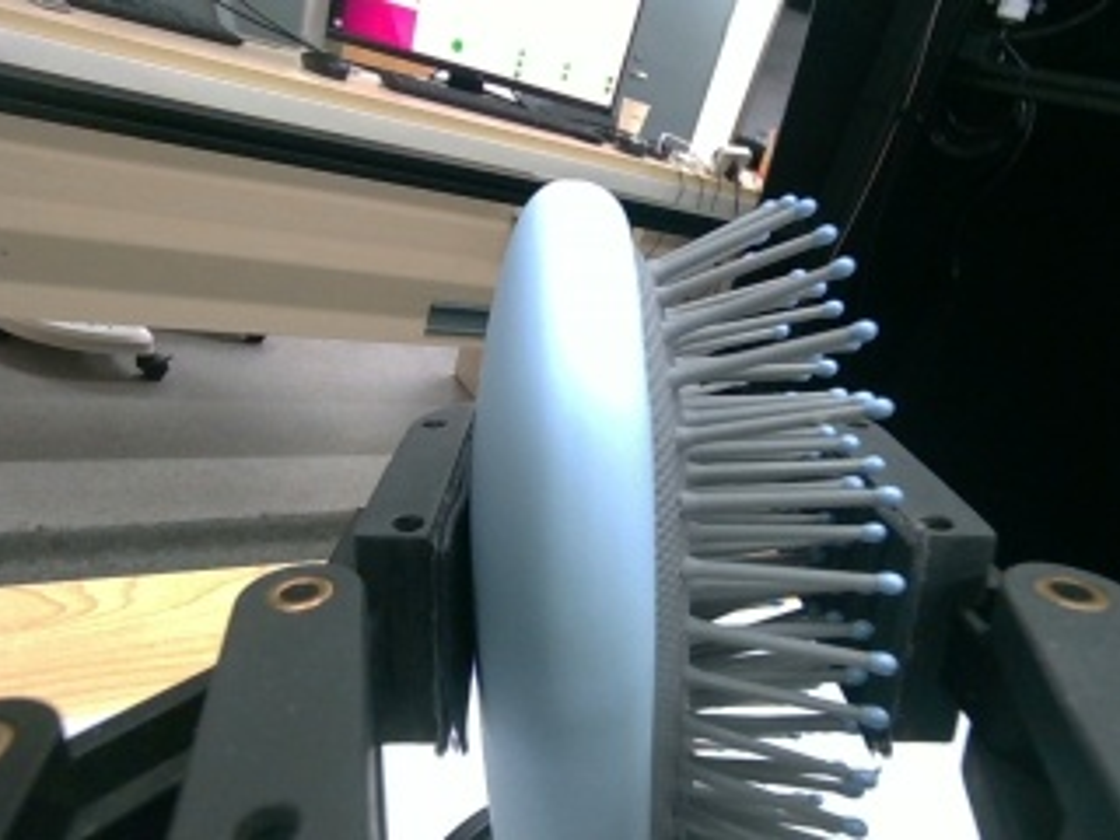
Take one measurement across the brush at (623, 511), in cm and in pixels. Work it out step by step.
True size ≈ 4.6 cm
Opposite edges: (474, 511), (873, 511)
Apparent size = 873 − 474 = 399 px
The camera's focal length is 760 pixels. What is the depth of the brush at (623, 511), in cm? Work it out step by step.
Depth = focal length × true size / apparent size = 760 × 4.6 / 399 = 8.8 cm
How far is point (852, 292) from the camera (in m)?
1.345
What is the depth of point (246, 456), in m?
1.503
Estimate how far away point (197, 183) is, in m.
1.119
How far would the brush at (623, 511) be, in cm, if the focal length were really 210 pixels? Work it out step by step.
Depth = focal length × true size / apparent size = 210 × 4.6 / 399 = 2.4 cm
